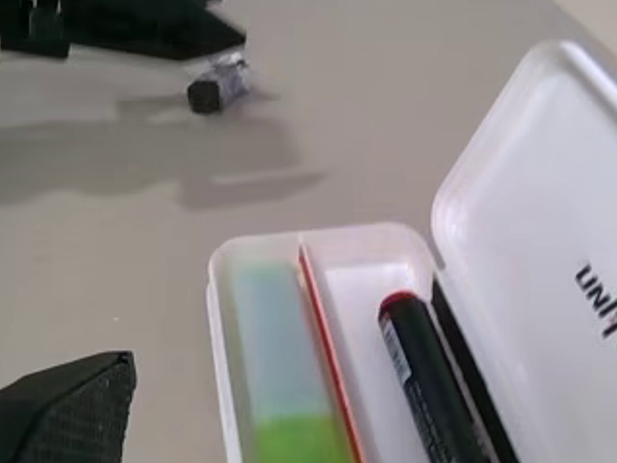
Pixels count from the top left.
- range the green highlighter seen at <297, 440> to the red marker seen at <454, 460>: 49 mm
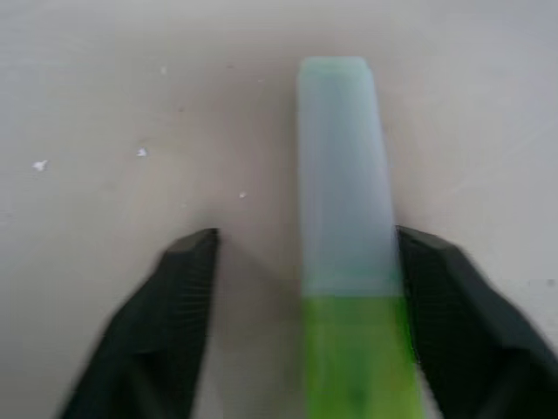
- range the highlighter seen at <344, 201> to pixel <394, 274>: 23 mm
